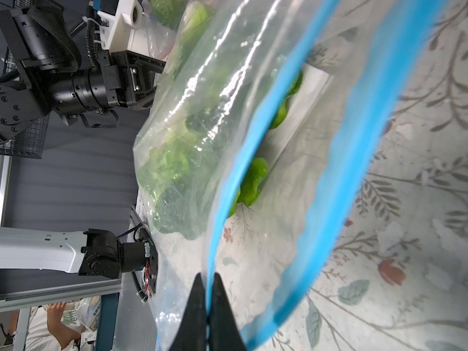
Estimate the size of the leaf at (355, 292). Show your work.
Real span ≈ 2.0 cm
Edges: (339, 300), (368, 286)
Span in pixels = √((368 - 339)² + (300 - 286)²) = 32 px
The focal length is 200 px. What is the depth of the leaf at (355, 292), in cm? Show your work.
Distance = focal length × real span / span in pixels = 200 × 2.0 / 32 = 12.5 cm
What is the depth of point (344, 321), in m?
0.129
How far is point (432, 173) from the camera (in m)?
0.104
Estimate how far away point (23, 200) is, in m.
0.585
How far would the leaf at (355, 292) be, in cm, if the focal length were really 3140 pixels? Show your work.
Distance = focal length × real span / span in pixels = 3140 × 2.0 / 32 = 196.2 cm
